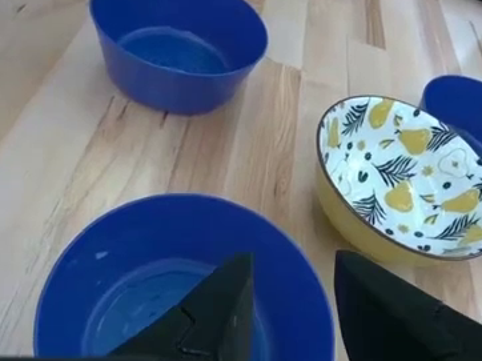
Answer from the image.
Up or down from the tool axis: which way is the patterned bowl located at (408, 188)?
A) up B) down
B
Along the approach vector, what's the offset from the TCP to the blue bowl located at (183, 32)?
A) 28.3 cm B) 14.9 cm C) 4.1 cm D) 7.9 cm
A
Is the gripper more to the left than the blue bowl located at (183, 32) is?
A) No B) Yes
A
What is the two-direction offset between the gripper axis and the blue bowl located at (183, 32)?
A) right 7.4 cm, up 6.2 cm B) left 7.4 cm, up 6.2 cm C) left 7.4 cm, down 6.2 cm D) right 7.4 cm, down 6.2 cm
B
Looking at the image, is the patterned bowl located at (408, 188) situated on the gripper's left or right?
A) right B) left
A
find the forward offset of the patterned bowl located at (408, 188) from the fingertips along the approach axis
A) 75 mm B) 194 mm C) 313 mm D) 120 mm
B
